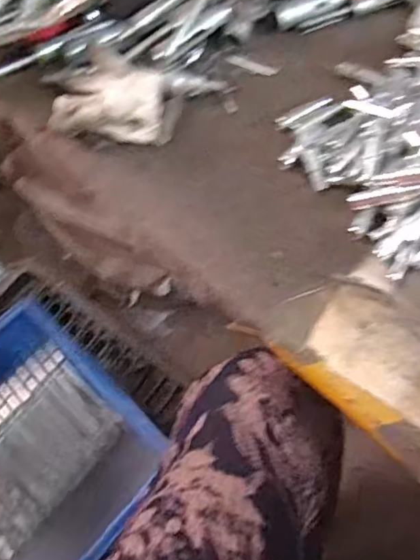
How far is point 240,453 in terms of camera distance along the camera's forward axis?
42.1 cm

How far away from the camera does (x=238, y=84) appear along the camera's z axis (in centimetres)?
44.9

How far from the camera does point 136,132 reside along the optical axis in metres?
0.420

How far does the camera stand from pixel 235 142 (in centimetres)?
43.2

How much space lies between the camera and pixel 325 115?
425 mm

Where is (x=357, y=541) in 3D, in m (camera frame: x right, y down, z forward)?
(0.221, 0.386, 0.833)

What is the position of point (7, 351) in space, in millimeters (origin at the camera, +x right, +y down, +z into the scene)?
(-224, 77, 633)

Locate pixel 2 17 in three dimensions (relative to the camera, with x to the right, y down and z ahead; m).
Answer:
(-0.169, -0.215, 0.433)

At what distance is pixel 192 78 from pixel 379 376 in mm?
277

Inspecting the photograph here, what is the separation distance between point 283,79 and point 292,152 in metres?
0.095

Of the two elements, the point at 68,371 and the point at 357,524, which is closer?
the point at 68,371

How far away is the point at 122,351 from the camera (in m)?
0.709

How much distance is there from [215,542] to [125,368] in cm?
32.3

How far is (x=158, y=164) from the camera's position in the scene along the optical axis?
422 mm

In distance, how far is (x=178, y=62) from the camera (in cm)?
44.7

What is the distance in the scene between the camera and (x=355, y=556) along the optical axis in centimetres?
82.4

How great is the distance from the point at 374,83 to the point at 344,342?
22.9 cm

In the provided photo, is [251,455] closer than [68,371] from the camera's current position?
Yes

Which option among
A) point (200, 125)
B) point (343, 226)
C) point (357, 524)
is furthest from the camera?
point (357, 524)

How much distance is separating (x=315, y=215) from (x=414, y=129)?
0.098 meters

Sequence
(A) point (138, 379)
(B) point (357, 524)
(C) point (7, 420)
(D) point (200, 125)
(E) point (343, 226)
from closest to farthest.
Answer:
1. (E) point (343, 226)
2. (D) point (200, 125)
3. (C) point (7, 420)
4. (A) point (138, 379)
5. (B) point (357, 524)

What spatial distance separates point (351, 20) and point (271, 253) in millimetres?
266

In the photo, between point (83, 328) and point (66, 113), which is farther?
point (83, 328)
